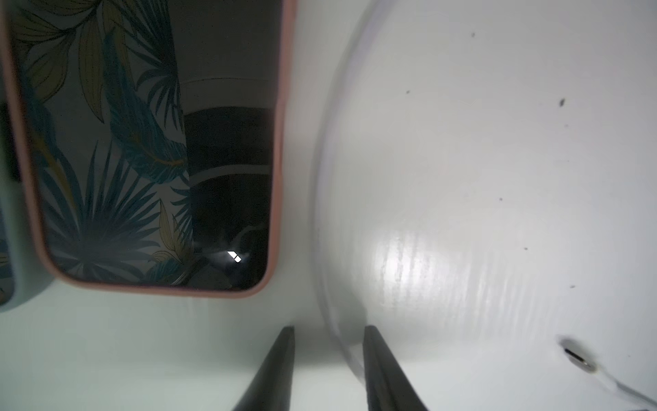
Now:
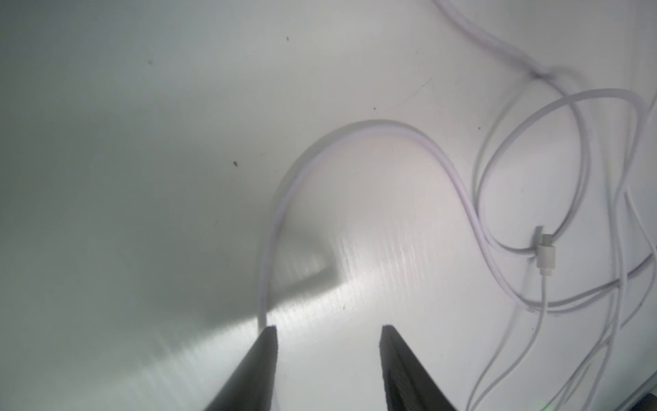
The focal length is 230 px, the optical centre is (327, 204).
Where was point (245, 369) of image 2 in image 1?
on the gripper
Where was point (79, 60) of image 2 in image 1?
out of view
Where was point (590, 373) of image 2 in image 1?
out of view
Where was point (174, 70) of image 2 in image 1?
out of view
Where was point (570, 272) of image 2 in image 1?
out of view
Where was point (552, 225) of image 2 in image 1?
out of view
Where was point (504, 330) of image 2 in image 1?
out of view
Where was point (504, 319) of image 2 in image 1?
out of view
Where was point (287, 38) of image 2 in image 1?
out of view
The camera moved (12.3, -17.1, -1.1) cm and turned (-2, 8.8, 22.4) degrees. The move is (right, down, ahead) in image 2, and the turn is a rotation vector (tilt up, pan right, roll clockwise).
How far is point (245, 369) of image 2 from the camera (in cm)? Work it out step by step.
Same point in image 1: it moves with the camera, so can't triangulate
Depth by eye ≈ 7.0 cm
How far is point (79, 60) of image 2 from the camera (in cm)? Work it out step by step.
Same point in image 1: out of view, so can't triangulate
Depth by eye ≈ 7.2 cm
